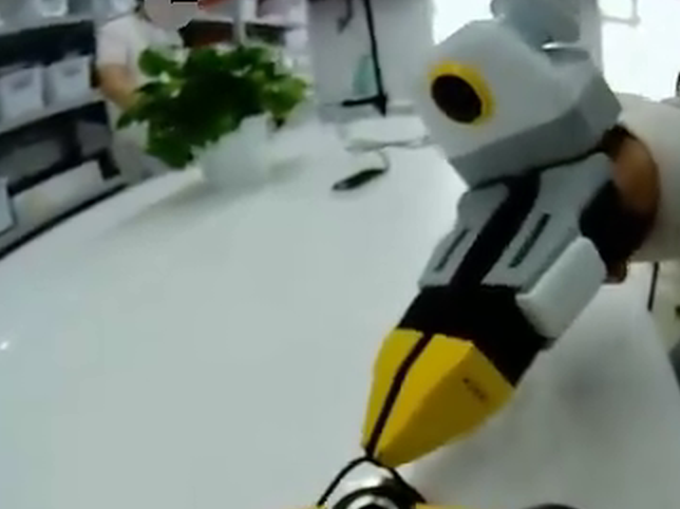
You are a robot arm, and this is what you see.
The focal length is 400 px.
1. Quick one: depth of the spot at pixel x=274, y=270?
35.6 cm
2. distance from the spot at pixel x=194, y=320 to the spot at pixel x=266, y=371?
10.2 cm
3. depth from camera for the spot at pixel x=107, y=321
32.1 cm
